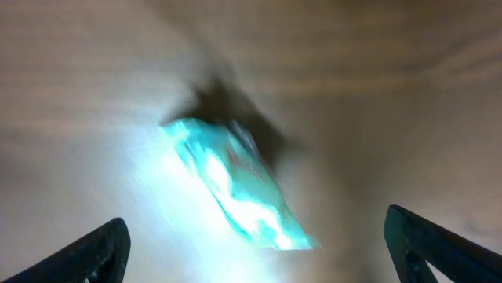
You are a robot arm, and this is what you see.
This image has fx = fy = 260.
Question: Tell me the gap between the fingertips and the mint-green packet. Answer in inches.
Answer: approximately 3 in

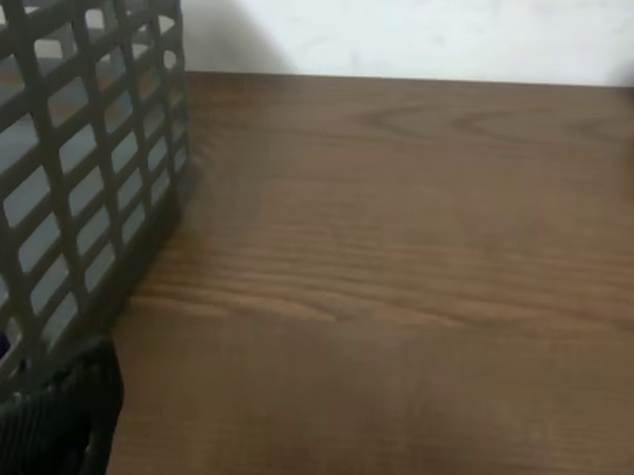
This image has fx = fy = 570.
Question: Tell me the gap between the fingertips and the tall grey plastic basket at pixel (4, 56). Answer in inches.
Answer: approximately 7 in

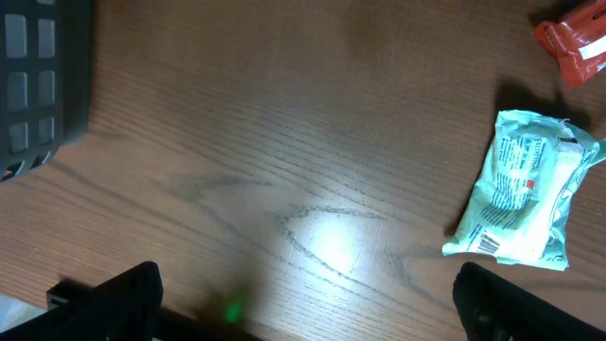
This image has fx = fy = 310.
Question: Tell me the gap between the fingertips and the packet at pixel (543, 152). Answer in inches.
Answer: approximately 7 in

